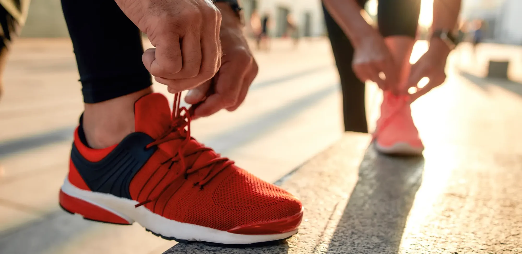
How far does the camera sit from the red sneaker at pixel 174,185 in cm? Answer in JSON.
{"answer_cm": 66.5}
Given the coral pink sneaker at pixel 396,128 and pixel 223,84, return the one farther from the camera. Answer in JSON.
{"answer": "coral pink sneaker at pixel 396,128"}
How far would I have to move to get from the coral pink sneaker at pixel 396,128 to the red sneaker at pixel 174,185 in a straight line in cm? Answer in JSON.
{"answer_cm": 48.1}
Which is further off, pixel 103,69 or pixel 200,22? Answer in JSON.
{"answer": "pixel 103,69"}
